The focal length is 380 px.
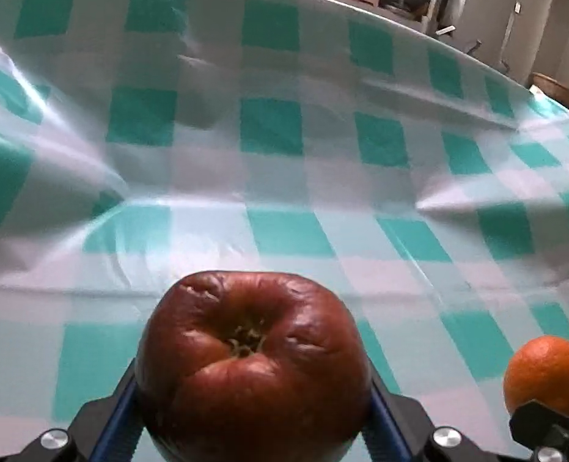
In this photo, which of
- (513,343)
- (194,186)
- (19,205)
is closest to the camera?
(19,205)

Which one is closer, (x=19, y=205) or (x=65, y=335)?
(x=65, y=335)

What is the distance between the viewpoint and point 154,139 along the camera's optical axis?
28.6cm

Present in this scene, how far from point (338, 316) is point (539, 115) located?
22.27 inches

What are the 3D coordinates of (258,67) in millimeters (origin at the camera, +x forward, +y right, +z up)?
(326, -21, 152)

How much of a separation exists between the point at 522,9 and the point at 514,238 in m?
1.088

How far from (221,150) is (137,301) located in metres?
0.160

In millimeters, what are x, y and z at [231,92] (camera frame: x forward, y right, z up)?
(316, -45, 123)

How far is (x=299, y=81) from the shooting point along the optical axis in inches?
13.35

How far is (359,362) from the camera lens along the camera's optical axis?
0.283ft

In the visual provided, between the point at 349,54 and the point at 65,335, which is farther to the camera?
the point at 349,54

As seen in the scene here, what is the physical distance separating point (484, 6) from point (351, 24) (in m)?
0.967

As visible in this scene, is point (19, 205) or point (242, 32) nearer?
point (19, 205)

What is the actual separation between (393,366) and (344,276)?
0.072m

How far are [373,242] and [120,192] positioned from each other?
0.634 ft

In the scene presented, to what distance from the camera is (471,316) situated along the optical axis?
24.2cm

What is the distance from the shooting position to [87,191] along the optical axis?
0.228 meters

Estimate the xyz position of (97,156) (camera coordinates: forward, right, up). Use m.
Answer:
(0.255, -0.138, 0.059)

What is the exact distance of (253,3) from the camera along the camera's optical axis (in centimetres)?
32.2

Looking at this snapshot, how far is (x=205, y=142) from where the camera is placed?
0.301 m

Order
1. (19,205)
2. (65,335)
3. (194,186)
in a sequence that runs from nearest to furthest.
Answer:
1. (65,335)
2. (19,205)
3. (194,186)

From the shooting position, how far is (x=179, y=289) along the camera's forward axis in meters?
0.087

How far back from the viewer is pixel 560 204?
1.053 feet
